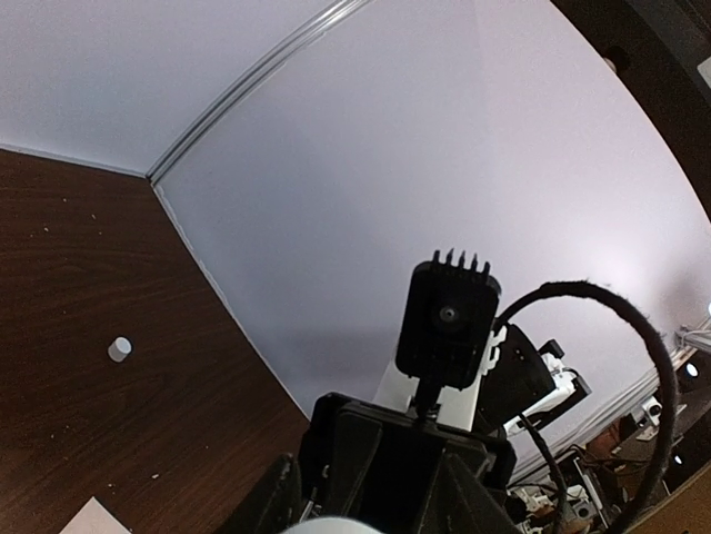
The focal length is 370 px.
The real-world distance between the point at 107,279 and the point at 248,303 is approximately 33 cm.
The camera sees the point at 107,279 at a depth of 45 cm.
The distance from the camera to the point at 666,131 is 176 cm.
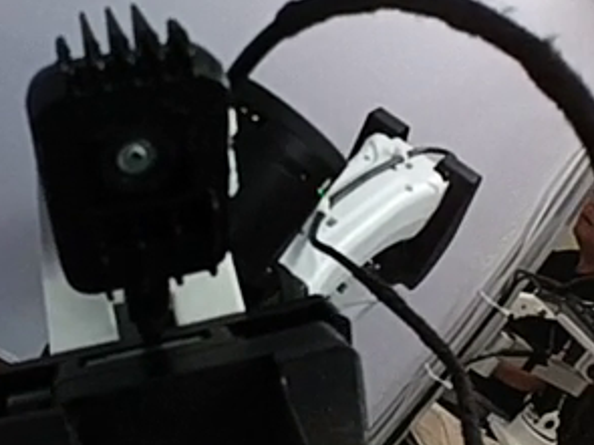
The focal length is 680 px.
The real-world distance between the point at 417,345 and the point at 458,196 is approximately 39 cm.
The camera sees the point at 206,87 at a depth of 12 cm.
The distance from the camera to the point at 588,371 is 86 cm.
